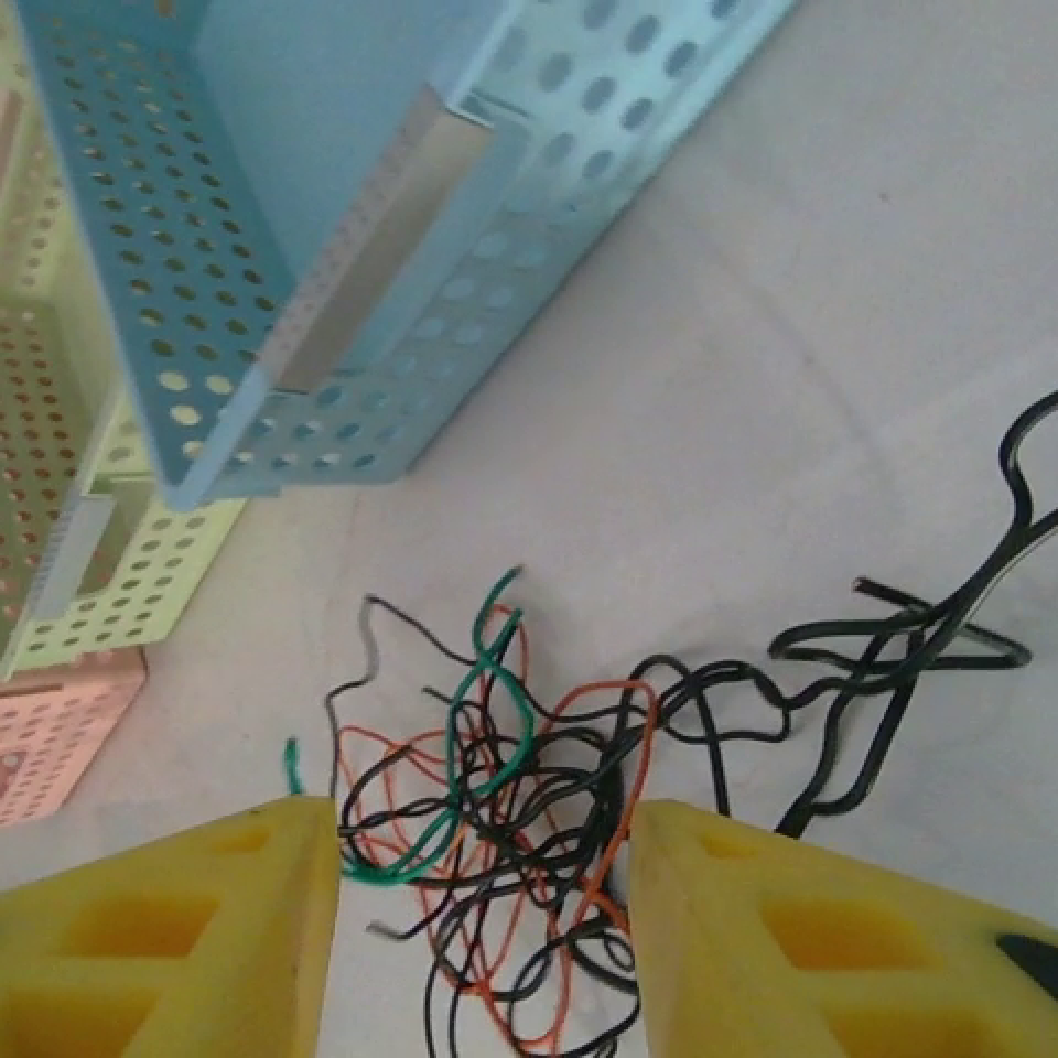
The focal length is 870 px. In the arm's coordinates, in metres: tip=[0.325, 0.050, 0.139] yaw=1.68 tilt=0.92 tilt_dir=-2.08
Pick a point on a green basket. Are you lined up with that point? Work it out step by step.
Green basket: pixel (87, 567)
Spot straight below the gripper: (922, 696)
Gap right in the image ≈ -0.290 m
Gap up in the image ≈ 0.021 m
Image right, in the arm's axes = (cos(yaw), sin(yaw)) = (cos(1.68), sin(1.68)) = (-0.109, 0.994)
Image up, in the arm's axes = (-sin(yaw), cos(yaw)) = (-0.994, -0.109)
Move = gap right × image right + gap up × image up = -0.290 × (-0.109, 0.994) + 0.021 × (-0.994, -0.109) = (0.011, -0.291) m
New position = tip + move = (0.325, 0.050) + (0.011, -0.291) = (0.336, -0.241) m
Length of the move = √(0.011² + (-0.291)²) = 0.291 m
Lined up (within 0.02 m)? 0.291 ≥ 0.02, so no
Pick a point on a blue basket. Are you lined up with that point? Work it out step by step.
Blue basket: pixel (336, 329)
Spot straight below the gripper: (922, 696)
Gap right in the image ≈ -0.102 m
Gap up in the image ≈ 0.082 m
Image right, in the arm's axes = (cos(yaw), sin(yaw)) = (cos(1.68), sin(1.68)) = (-0.109, 0.994)
Image up, in the arm's axes = (-sin(yaw), cos(yaw)) = (-0.994, -0.109)
Move = gap right × image right + gap up × image up = -0.102 × (-0.109, 0.994) + 0.082 × (-0.994, -0.109) = (-0.070, -0.110) m
New position = tip + move = (0.325, 0.050) + (-0.070, -0.110) = (0.255, -0.060) m
Length of the move = √((-0.070)² + (-0.110)²) = 0.130 m
Lined up (within 0.02 m)? 0.130 ≥ 0.02, so no
